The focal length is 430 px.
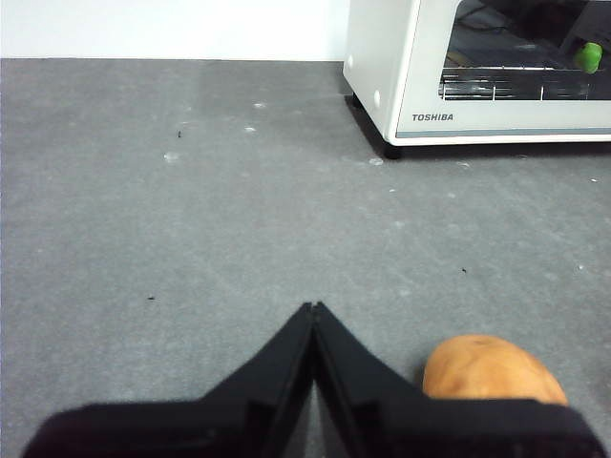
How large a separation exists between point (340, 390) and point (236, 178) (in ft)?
1.124

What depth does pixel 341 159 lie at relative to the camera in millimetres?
451

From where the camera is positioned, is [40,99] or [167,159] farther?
[40,99]

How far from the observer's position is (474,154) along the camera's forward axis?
477 millimetres

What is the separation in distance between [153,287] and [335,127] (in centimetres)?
30.9

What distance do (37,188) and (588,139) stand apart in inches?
21.00

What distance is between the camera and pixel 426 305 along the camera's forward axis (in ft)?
0.953

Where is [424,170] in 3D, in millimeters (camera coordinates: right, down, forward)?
(114, -61, 442)

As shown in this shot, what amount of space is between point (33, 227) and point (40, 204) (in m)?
0.033

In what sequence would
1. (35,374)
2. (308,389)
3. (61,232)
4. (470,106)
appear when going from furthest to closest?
(470,106) > (61,232) > (35,374) > (308,389)

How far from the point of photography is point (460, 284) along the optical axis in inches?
12.17

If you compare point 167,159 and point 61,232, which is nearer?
point 61,232

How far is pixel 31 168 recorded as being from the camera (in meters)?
0.400

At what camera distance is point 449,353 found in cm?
20.6

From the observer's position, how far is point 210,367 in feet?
0.798

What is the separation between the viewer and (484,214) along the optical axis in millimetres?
383

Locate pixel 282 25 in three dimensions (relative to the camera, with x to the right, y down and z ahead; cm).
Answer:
(-4.9, -32.8, 69.7)
